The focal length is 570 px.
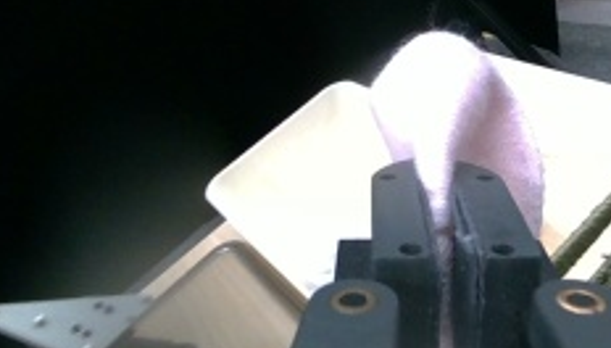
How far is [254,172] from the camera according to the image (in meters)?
0.62

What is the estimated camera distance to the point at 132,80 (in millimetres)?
1387

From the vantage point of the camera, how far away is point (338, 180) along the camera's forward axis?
0.61 meters

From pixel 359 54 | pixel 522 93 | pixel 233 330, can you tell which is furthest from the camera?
pixel 359 54

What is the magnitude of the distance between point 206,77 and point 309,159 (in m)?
0.90

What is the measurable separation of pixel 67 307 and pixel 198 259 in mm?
283

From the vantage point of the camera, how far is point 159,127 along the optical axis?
1.46m

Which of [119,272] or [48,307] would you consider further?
[119,272]

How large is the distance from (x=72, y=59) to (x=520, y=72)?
1017 millimetres

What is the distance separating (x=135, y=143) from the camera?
1446 millimetres

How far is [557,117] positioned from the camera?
0.55m

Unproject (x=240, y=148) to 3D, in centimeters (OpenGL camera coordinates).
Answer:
(-17.0, 6.8, -159.8)

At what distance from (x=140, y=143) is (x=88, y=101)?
0.16 meters

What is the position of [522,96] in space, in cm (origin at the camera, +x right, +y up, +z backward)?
(23.6, 8.4, -59.5)

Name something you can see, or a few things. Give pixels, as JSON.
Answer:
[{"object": "held sock", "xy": [456, 117]}]

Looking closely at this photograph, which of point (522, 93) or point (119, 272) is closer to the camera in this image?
point (522, 93)

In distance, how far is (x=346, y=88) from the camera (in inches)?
24.96

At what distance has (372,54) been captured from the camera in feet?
5.57
